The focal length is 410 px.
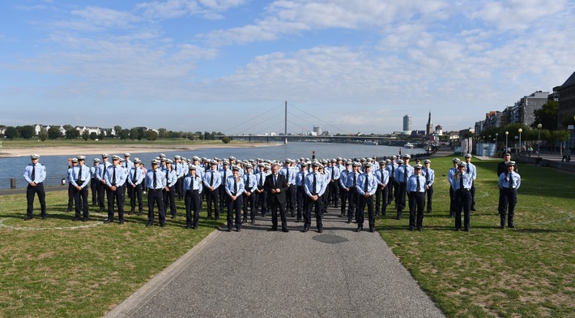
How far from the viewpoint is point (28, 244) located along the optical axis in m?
10.5

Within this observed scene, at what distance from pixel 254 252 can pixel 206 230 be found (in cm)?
318

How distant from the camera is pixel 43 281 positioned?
7.80m

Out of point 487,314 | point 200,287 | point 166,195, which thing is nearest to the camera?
point 487,314

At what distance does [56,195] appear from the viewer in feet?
78.9

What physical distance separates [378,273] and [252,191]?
22.9 ft

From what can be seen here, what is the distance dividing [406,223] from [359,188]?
243cm

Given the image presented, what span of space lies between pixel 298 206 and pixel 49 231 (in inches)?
313

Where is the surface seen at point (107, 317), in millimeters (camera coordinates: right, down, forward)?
(-2775, 2438, 6305)

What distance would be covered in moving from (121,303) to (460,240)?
29.0 ft

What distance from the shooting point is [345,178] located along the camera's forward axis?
15.8 m

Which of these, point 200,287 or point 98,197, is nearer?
point 200,287

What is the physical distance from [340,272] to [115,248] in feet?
18.9

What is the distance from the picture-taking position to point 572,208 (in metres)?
16.3

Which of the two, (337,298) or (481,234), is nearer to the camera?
(337,298)

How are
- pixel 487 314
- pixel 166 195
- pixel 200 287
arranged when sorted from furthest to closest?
pixel 166 195
pixel 200 287
pixel 487 314

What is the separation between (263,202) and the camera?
16234mm

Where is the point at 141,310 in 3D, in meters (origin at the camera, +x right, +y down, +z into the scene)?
(-2.39, 2.47, 6.69)

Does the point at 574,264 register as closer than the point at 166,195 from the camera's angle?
Yes

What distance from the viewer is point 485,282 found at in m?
7.93

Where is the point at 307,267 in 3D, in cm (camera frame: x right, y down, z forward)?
(44, 238, 901)

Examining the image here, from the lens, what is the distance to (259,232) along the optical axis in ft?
42.4

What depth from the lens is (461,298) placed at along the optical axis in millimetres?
7164
